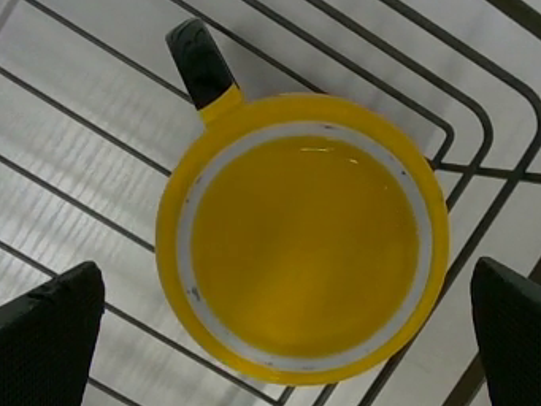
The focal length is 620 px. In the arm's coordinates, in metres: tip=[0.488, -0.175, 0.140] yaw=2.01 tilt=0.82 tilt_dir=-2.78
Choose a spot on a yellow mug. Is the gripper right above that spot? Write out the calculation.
Yellow mug: at (303, 233)
Spot straight below the gripper: (276, 260)
Error right in the picture: about 0.008 m
Error up in the picture: about 0.007 m
Picture right, in the arm's axes = (cos(yaw), sin(yaw)) = (cos(2.01), sin(2.01)) = (-0.425, 0.905)
Picture up, in the arm's axes = (-sin(yaw), cos(yaw)) = (-0.905, -0.425)
Move = error right * picture right + error up * picture up = 0.008 * (-0.425, 0.905) + 0.007 * (-0.905, -0.425) = (-0.010, 0.004) m
Goal = tip + move = (0.488, -0.175) + (-0.010, 0.004) = (0.478, -0.171) m
Length of the move = sqrt((-0.010)^2 + 0.004^2) = 0.011 m
Lined up (within 0.02 m)? 0.011 < 0.02, so yes
